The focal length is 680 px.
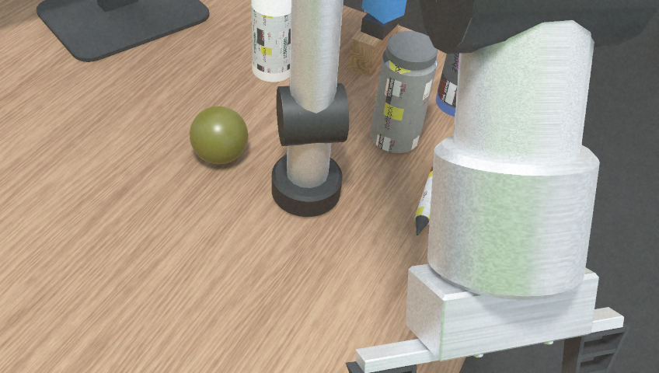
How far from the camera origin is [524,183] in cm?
24.4

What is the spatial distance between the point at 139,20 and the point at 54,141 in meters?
0.263

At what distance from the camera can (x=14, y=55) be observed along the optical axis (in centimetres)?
96.4

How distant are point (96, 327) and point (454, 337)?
1.674 ft

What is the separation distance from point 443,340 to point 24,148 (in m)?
0.723

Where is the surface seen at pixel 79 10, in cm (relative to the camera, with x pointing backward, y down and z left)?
(-103.2, -26.6, 37.7)

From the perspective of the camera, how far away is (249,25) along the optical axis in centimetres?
105.6

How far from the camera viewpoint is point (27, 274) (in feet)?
2.366

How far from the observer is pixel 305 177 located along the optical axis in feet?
2.543

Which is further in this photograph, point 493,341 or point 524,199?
point 493,341

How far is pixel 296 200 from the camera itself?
30.71 inches

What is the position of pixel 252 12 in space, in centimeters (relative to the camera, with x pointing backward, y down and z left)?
(-90.3, -22.9, 10.1)

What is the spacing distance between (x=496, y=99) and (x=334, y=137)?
1.586 feet

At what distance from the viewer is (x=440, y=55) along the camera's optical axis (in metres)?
1.040

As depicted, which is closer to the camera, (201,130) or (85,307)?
(85,307)

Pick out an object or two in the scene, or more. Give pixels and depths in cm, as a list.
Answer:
- jar (403,91): 80.5 cm
- ball (218,134): 80.0 cm

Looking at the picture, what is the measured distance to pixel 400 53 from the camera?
0.783 metres

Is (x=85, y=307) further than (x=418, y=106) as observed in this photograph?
No
